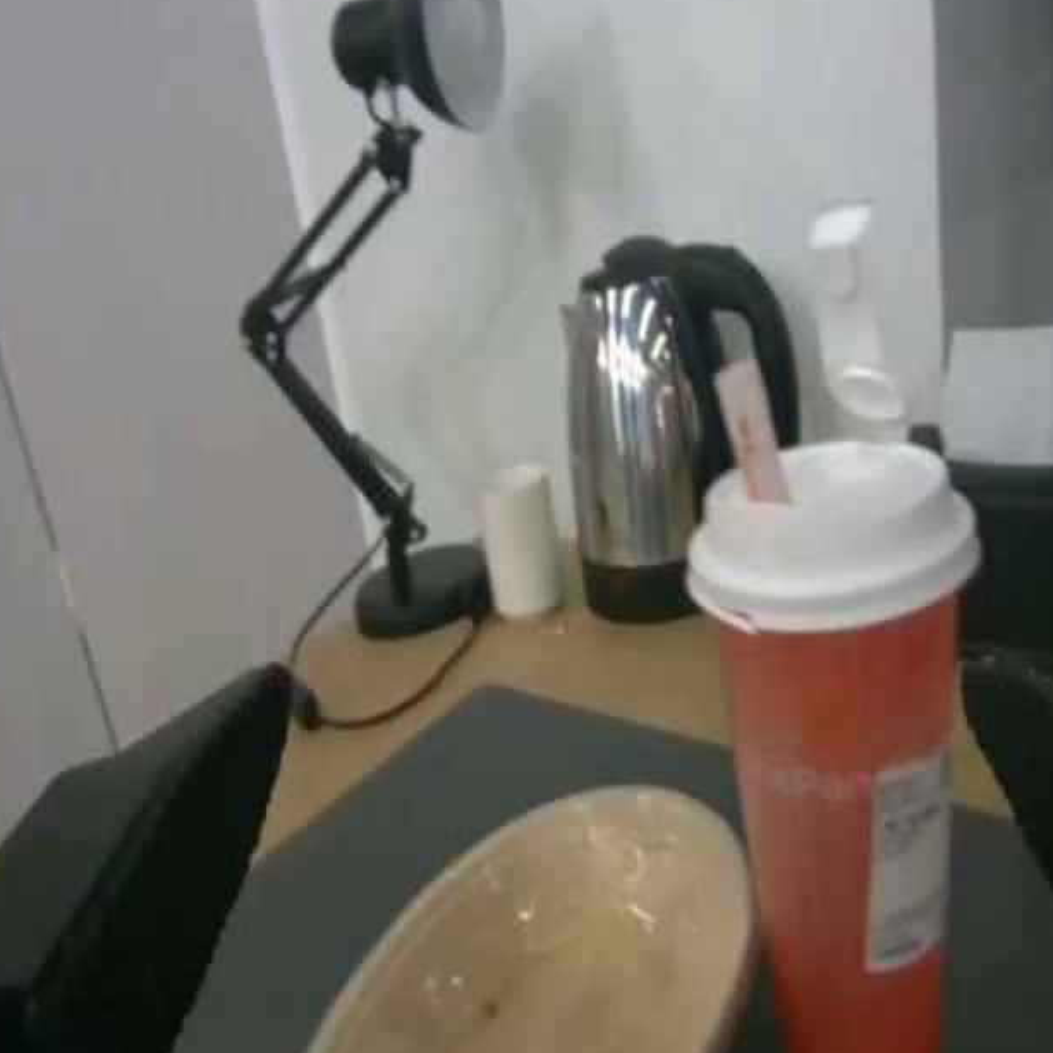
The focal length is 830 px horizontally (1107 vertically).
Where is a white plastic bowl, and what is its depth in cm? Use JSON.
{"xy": [529, 1036], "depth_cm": 36.0}
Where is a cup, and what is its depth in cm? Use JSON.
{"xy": [827, 586], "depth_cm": 23.4}
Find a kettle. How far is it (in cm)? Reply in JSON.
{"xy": [650, 444], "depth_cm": 69.0}
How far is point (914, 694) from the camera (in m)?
0.246
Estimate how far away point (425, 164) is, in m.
0.967
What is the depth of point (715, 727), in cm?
57.1
